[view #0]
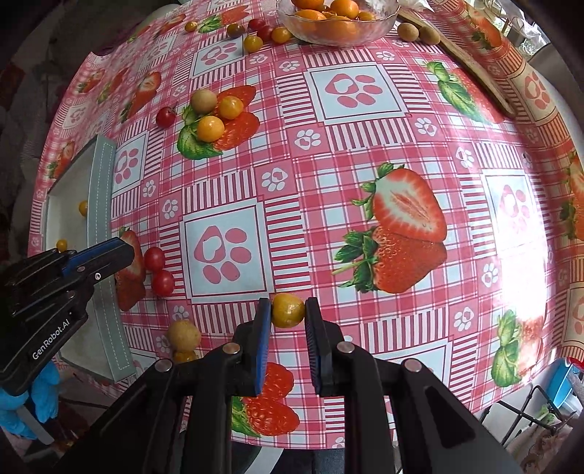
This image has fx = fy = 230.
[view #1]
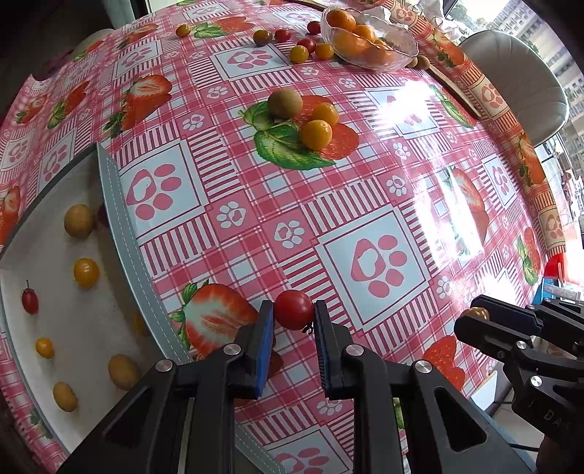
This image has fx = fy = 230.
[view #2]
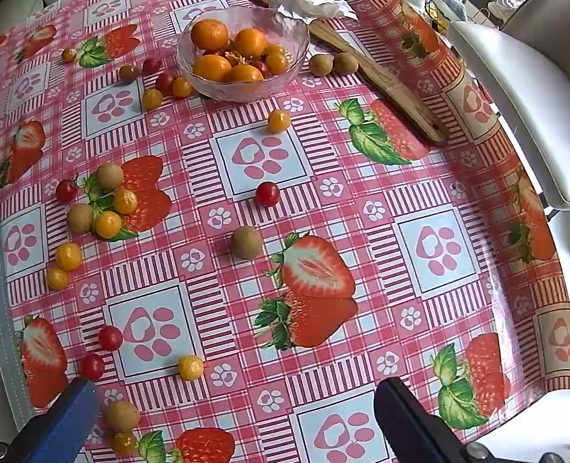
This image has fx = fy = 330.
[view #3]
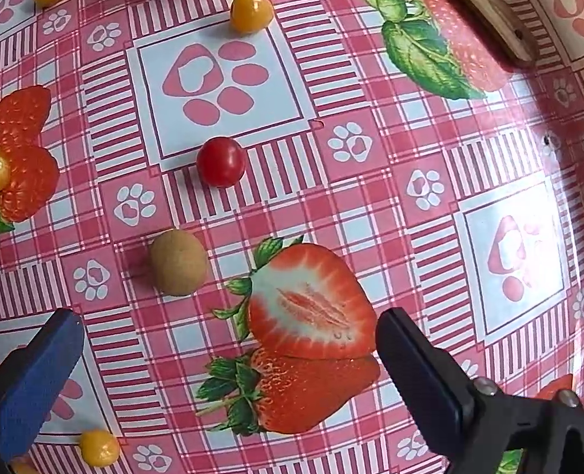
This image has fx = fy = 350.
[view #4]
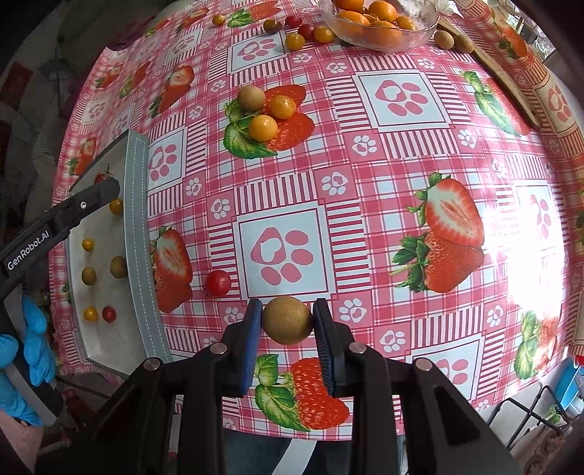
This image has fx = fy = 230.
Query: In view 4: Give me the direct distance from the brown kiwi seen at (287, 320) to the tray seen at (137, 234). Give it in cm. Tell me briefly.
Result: That's roughly 18.2 cm.
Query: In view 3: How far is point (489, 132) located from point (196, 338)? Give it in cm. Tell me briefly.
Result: Around 17.2 cm.
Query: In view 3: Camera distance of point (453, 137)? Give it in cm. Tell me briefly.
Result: Roughly 15.4 cm.
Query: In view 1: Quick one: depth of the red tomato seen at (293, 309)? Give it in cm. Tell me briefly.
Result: 11.3 cm, roughly.
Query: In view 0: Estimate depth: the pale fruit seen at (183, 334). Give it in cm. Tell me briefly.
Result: 14.6 cm, roughly.
